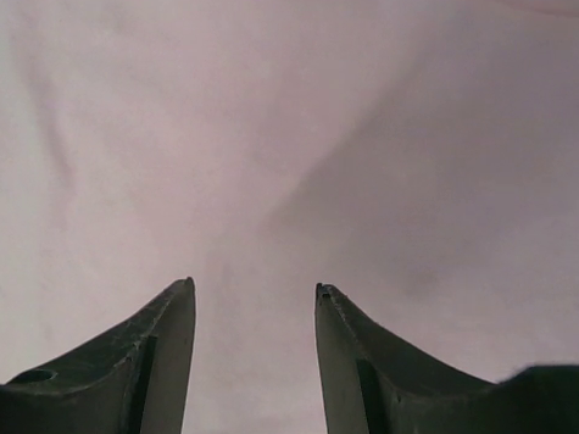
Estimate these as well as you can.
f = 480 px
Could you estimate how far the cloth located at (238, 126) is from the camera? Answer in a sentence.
The depth is 19.2 cm.

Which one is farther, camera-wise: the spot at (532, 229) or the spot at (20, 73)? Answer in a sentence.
The spot at (20, 73) is the more distant one.

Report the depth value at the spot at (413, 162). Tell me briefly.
17.5 cm.

